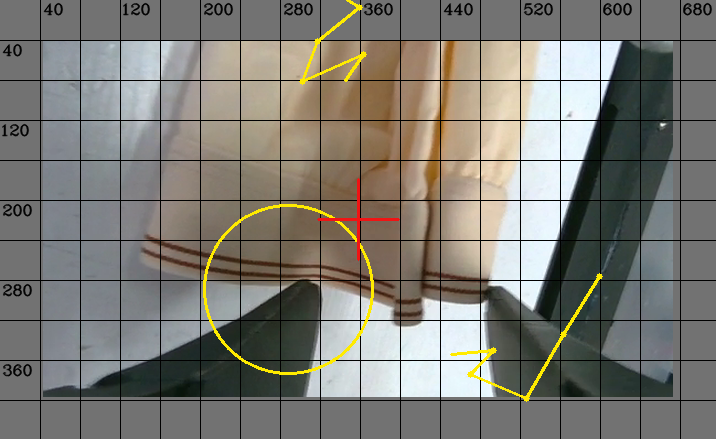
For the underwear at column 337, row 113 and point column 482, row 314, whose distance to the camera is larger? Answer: point column 482, row 314
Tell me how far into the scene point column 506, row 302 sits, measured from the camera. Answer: around 0.116 m
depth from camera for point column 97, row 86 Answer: around 0.129 m
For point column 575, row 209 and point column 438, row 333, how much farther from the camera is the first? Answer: around 0.084 m
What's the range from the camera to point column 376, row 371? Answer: around 0.230 m
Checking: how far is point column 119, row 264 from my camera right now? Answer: around 0.143 m
